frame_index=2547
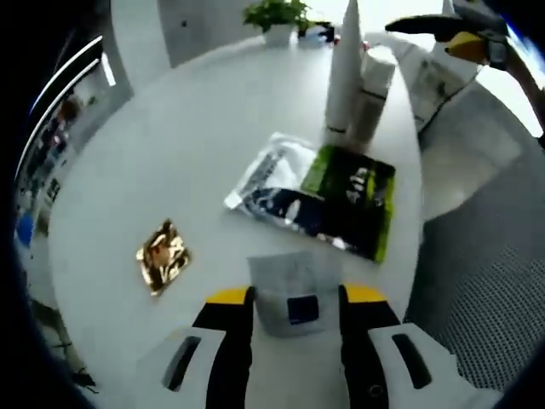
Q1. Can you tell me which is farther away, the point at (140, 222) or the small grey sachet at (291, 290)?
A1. the point at (140, 222)

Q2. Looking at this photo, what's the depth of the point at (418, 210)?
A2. ~162 mm

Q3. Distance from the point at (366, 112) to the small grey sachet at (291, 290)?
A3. ~178 mm

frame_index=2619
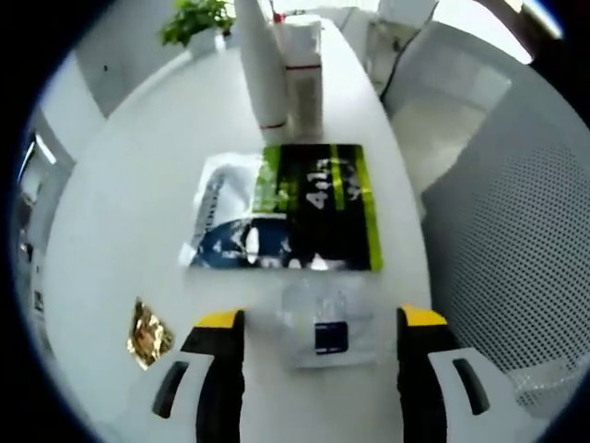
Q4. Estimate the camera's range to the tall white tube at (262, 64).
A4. ~94 mm

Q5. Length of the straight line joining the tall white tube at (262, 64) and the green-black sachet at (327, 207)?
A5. ~116 mm

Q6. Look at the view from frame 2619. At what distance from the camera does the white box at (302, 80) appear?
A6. ~117 mm

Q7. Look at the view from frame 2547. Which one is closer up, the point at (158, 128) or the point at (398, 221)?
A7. the point at (398, 221)

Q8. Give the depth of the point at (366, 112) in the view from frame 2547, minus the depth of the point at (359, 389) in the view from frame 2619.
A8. 55 mm

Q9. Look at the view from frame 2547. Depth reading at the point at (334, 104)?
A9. ~149 mm

